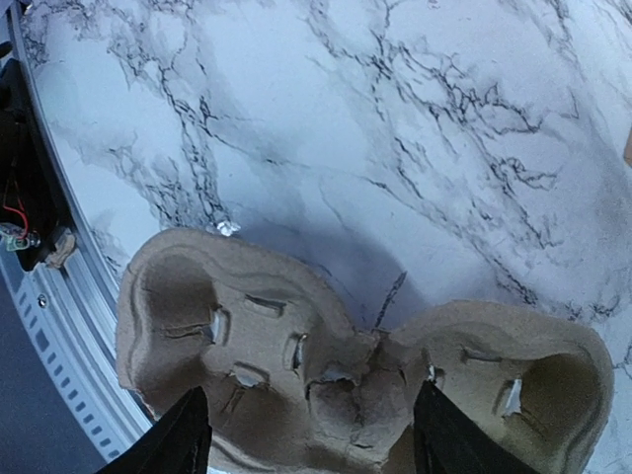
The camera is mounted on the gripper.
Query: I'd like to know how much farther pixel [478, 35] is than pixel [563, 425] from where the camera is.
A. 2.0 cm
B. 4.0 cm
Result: B
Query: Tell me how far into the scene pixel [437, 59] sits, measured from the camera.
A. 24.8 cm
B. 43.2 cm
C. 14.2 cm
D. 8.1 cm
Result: C
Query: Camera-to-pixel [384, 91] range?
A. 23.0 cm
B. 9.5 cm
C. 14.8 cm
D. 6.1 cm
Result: C
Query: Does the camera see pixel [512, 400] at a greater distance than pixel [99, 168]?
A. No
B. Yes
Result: A
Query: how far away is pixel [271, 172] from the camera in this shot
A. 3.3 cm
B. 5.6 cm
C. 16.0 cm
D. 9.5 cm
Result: C
